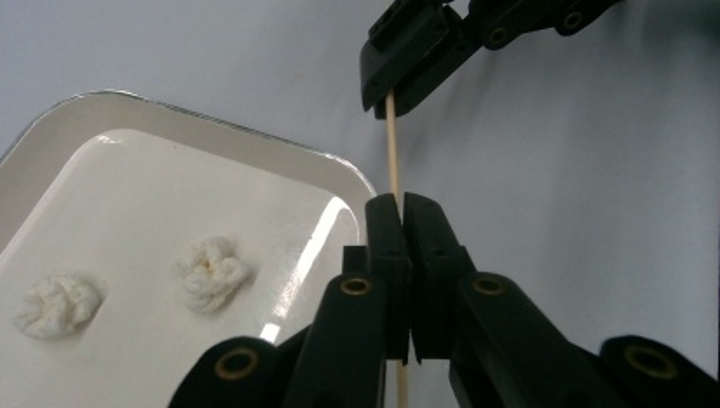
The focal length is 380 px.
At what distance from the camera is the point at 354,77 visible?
0.183m

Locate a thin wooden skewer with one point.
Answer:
(391, 147)

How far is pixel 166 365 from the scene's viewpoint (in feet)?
0.440

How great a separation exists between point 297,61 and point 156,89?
7.0cm

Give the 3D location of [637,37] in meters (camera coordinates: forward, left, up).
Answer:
(0.187, -0.138, 0.083)

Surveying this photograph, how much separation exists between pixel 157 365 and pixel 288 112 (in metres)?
0.115

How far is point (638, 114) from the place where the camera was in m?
0.171

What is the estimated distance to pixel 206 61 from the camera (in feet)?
0.617

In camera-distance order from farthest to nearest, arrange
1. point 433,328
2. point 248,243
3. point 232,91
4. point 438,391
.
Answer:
point 232,91 > point 248,243 > point 438,391 > point 433,328

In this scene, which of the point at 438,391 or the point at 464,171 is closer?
the point at 438,391

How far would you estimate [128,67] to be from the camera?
0.188 meters

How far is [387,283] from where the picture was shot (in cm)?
7.7

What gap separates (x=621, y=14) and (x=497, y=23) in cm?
12.5

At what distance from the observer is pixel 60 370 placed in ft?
0.439

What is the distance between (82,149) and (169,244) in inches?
2.54

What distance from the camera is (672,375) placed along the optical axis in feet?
0.174

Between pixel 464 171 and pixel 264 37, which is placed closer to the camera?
pixel 464 171

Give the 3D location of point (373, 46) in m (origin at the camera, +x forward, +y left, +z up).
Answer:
(0.133, -0.005, 0.056)
